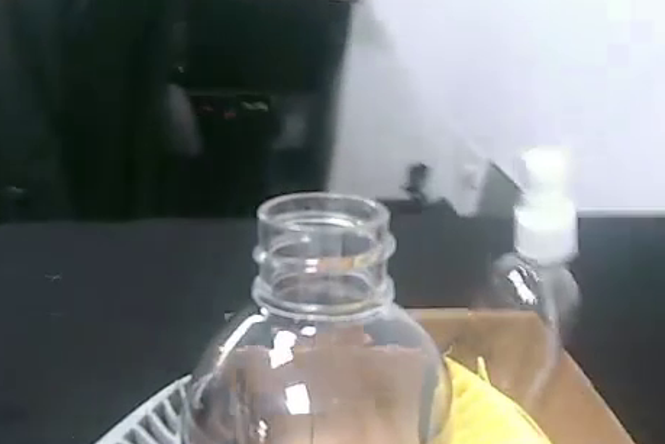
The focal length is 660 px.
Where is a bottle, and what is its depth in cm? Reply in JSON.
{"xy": [318, 405], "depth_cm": 9.4}
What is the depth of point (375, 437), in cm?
9.4
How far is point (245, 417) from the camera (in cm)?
9.7
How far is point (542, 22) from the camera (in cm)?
118.6
